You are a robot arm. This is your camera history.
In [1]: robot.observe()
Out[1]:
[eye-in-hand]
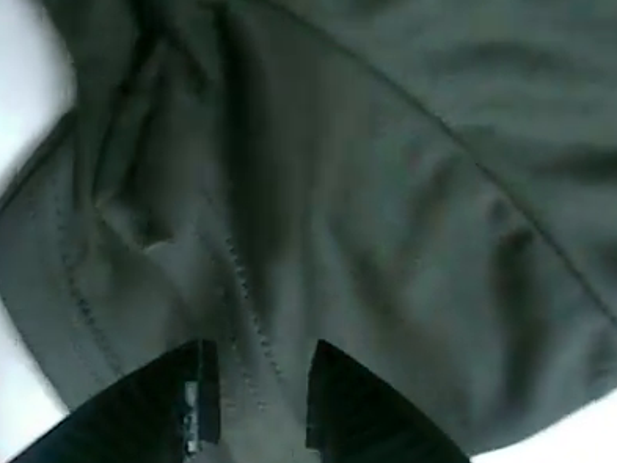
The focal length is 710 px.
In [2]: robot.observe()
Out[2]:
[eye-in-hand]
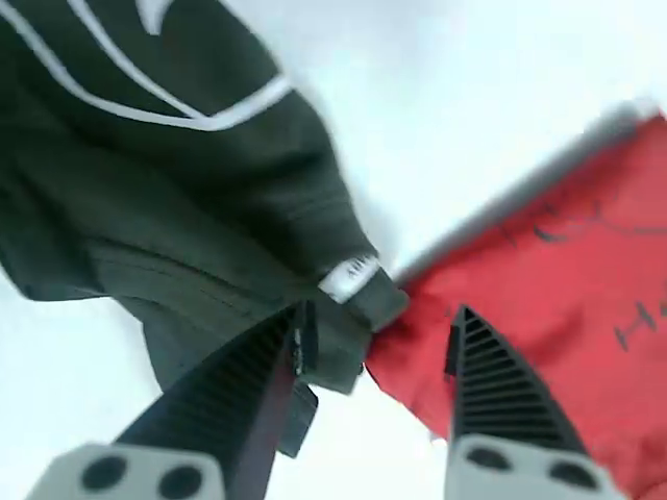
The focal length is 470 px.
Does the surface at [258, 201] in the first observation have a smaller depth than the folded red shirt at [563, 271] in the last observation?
yep
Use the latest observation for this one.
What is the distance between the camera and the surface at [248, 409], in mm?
92 mm
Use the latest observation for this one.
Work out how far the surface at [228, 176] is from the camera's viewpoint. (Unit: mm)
161 mm
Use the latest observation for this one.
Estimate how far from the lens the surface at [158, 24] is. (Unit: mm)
147 mm
